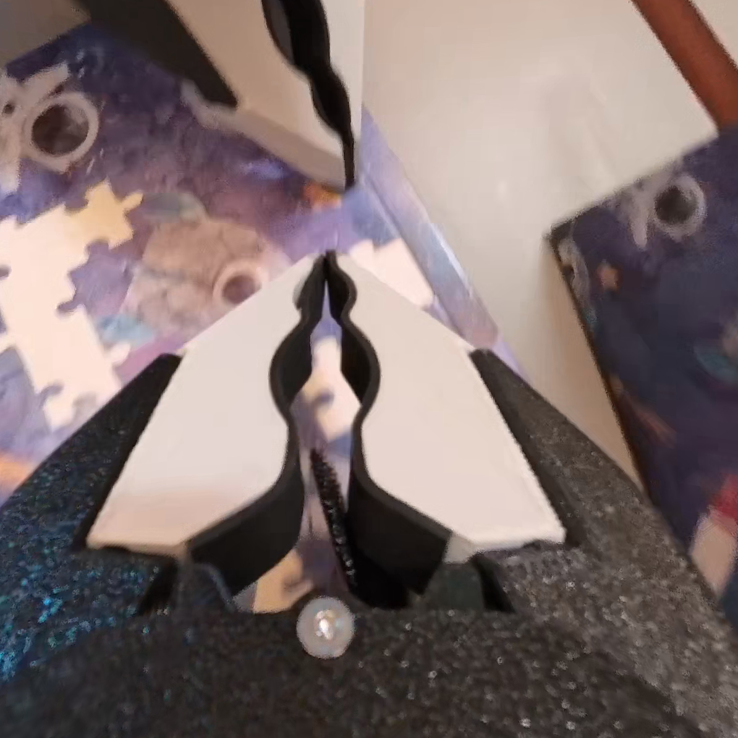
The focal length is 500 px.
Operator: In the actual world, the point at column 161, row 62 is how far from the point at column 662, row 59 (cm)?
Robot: 19.4 centimetres.
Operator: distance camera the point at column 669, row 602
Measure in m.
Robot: 0.064 metres.
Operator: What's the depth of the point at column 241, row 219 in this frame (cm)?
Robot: 19.0 centimetres.
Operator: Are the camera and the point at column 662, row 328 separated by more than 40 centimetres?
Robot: No.
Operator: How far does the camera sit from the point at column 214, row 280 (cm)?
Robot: 19.0 centimetres.
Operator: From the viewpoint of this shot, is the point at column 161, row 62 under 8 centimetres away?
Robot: No.
